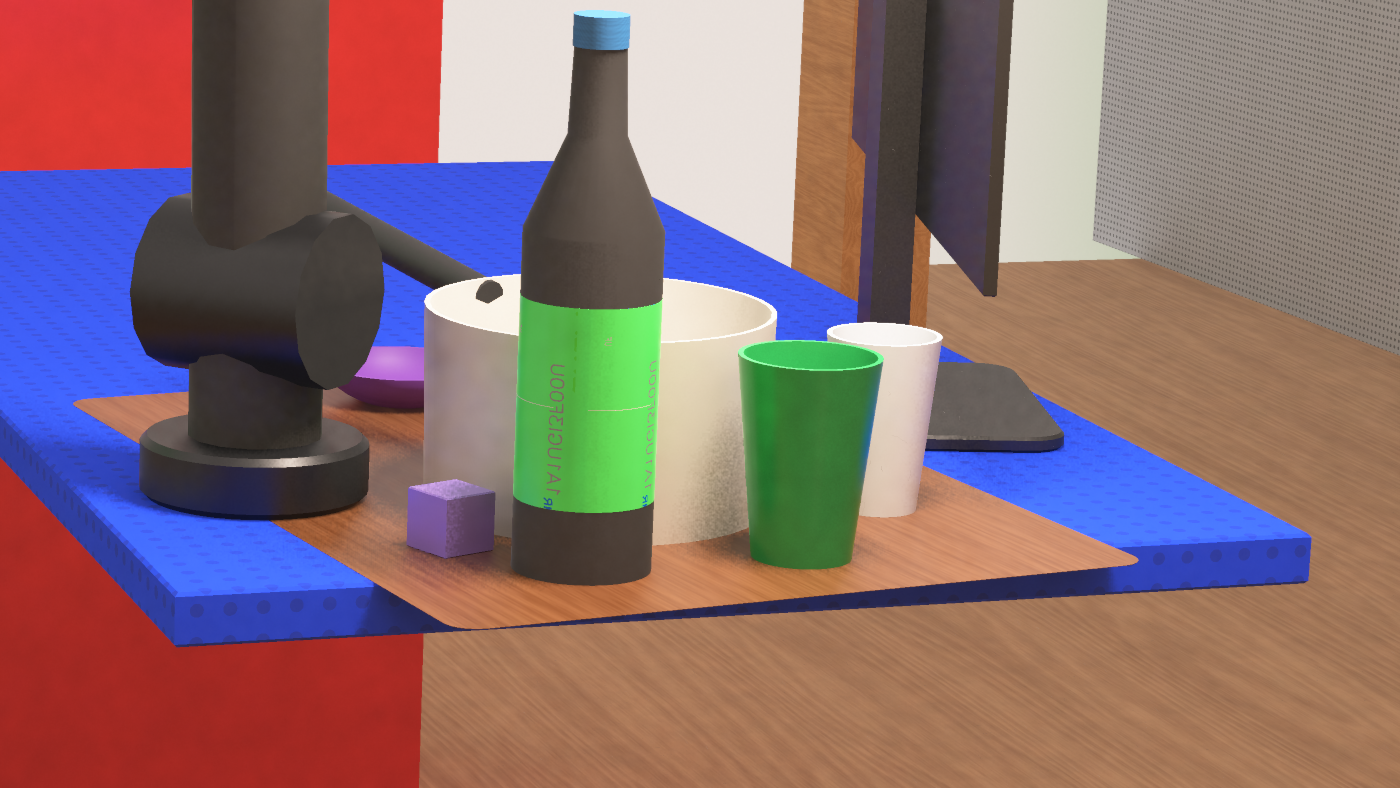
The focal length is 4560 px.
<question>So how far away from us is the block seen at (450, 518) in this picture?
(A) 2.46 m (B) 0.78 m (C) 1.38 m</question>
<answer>(A) 2.46 m</answer>
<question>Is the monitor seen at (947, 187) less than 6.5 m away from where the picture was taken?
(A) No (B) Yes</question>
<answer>(B) Yes</answer>
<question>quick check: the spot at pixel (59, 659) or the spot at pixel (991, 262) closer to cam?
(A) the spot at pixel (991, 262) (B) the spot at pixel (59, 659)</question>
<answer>(A) the spot at pixel (991, 262)</answer>
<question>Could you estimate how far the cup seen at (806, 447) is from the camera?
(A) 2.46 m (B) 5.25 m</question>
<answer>(A) 2.46 m</answer>
